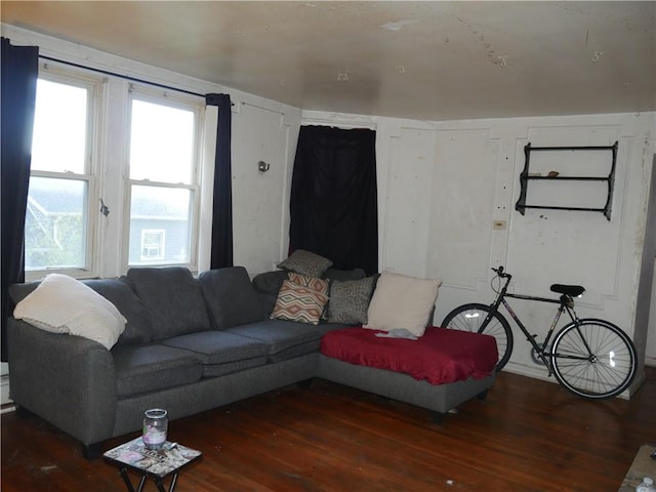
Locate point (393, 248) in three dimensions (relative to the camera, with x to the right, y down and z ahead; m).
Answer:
(0.69, 0.03, 5.92)

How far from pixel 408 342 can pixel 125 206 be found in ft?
7.82

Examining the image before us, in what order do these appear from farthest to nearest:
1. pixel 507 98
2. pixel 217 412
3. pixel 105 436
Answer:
pixel 507 98, pixel 217 412, pixel 105 436

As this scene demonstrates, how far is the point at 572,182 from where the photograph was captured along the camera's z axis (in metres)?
5.11

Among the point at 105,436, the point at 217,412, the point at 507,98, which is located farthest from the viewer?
the point at 507,98

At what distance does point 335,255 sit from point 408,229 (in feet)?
2.79

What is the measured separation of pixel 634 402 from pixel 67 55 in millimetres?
5140

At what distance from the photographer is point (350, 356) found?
13.9ft

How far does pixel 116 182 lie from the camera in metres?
4.18

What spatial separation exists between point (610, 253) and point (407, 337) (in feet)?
6.95

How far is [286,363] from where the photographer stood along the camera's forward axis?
4117 millimetres

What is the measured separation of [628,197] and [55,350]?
4599mm

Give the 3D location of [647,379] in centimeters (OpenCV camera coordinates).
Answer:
(309, 129, 539)

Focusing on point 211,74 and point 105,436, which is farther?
point 211,74

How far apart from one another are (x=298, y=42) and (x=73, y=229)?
6.78 feet

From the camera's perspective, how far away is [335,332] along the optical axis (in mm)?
4410

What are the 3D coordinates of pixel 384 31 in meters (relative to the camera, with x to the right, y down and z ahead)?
(0.32, -1.21, 3.14)

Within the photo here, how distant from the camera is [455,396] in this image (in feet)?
12.9

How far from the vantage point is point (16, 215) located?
11.3 ft

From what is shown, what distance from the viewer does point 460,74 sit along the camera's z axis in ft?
13.0

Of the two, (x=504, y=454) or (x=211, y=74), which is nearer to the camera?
(x=504, y=454)

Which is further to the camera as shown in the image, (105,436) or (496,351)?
(496,351)

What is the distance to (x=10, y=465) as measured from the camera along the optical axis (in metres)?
2.88
